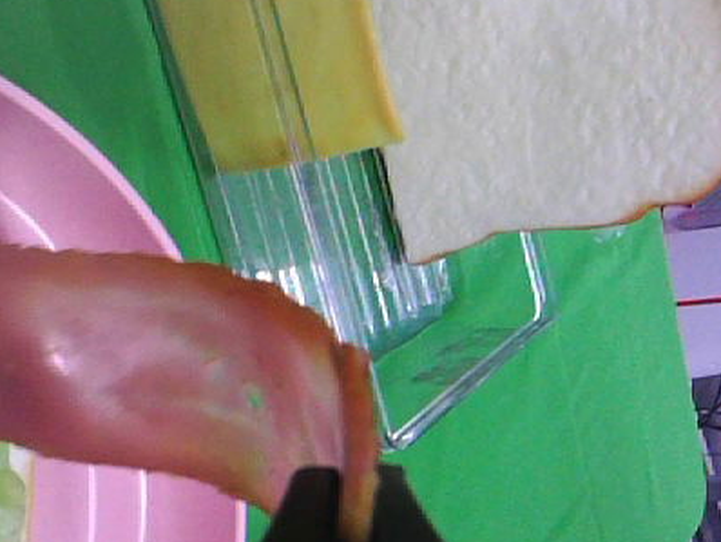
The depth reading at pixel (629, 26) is 12.2 inches.
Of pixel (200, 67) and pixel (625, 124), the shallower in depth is pixel (200, 67).
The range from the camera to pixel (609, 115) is 12.5 inches.
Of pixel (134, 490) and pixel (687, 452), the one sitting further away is pixel (687, 452).
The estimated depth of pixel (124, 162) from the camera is 10.2 inches.
